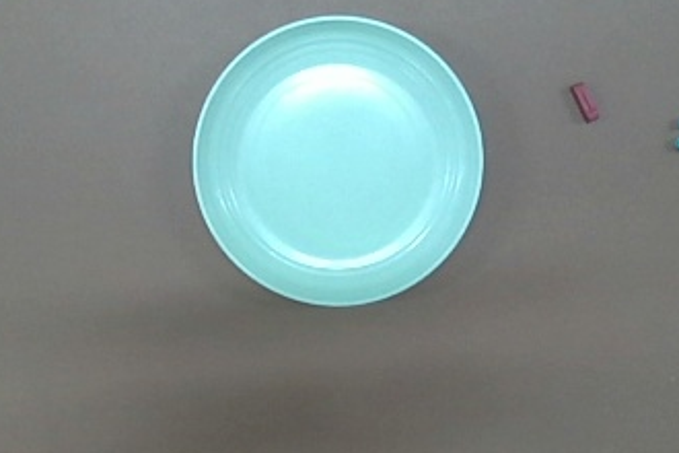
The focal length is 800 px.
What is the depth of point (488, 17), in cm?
55.1
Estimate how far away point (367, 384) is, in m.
0.590
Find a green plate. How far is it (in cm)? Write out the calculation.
Location: (338, 143)
Endpoints: (194, 161), (482, 161)
Size in pixels = 482 - 194 = 288 px
Physical size ≈ 19.6 cm
Depth = focal length * physical size / size in pixels = 800 * 19.6 / 288 = 54.4 cm
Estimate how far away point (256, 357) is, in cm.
58.7
